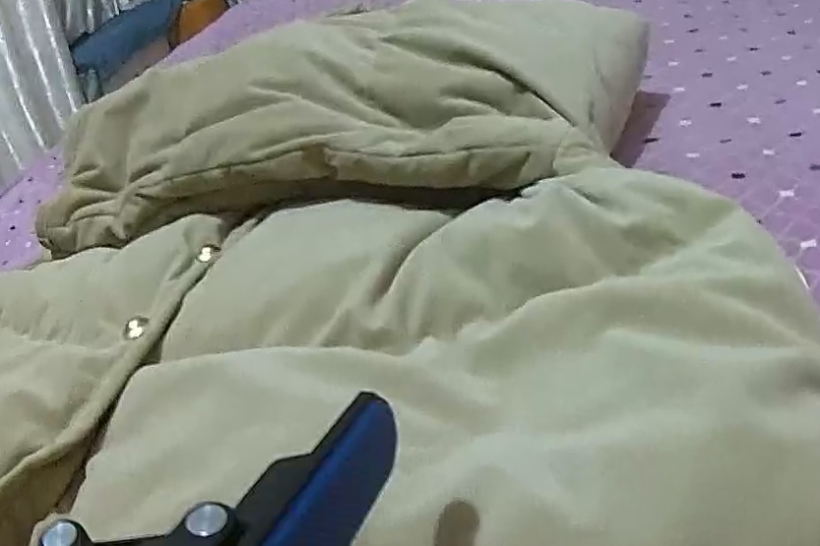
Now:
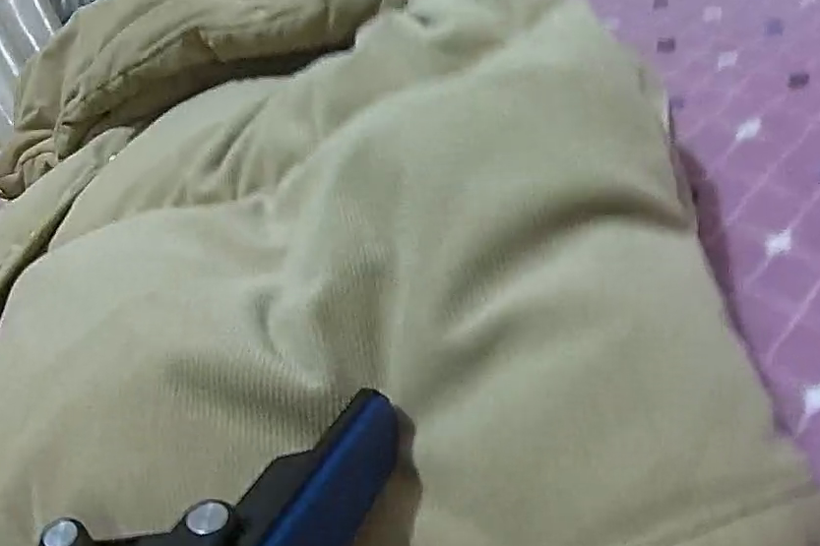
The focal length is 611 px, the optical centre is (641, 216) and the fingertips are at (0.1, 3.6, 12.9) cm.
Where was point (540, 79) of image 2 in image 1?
[745, 290]
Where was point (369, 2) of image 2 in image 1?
[514, 160]
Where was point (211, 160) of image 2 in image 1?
[371, 294]
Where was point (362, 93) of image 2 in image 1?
[549, 263]
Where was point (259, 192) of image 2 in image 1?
[436, 337]
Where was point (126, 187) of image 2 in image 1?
[265, 301]
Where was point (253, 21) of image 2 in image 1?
[388, 151]
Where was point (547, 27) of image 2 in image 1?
[729, 235]
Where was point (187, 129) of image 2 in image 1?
[325, 250]
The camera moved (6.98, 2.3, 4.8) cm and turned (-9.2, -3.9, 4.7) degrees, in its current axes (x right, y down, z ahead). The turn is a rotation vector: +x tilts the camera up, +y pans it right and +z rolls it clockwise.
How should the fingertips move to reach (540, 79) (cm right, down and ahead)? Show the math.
In image 1: (745, 290)
Lens distortion: small
Corrected for the turn = (745, 290) rotated by (9.2, 3.9, -4.7) degrees = (789, 181)
Shift in x = 789 − 540 = 249 px
Pixels from centre = 789 − 641 = 148 px
Depth = (focal length × move right − pixels from centre × move ahead) / shift = (611 × 6.98 − 148 × 4.8) / 249 = (4264.78 − 710.4) / 249 = 3554.38 / 249 = 14.3 cm
Right of the camera = (x − centre x) × depth / focal length = (540 − 641) × 14.3 / 611 = -2.4 cm
Down from the camera = (y − centre y) × depth / focal length = (79 − 216) × 14.3 / 611 = -3.2 cm
From the fingertips = (right, down, depth) − fingertips = (-2.4, -3.2, 14.3) − (0.1, 3.6, 12.9) = (-2.5, -6.8, 1.4) cm
Is that point where the fingertips would close? no
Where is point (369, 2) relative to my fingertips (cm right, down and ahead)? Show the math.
In image 1: (514, 160)
Lens distortion: too large to triangulate
Depth ≈ 22.9 cm
Right of the camera ≈ -11.5 cm
Down from the camera ≈ -9.1 cm
From the fingertips = (right, down, depth) − fingertips = (-11.5, -9.1, 22.9) − (0.1, 3.6, 12.9) = (-11.6, -12.7, 10.0) cm
Is that point where the fingertips would close? no
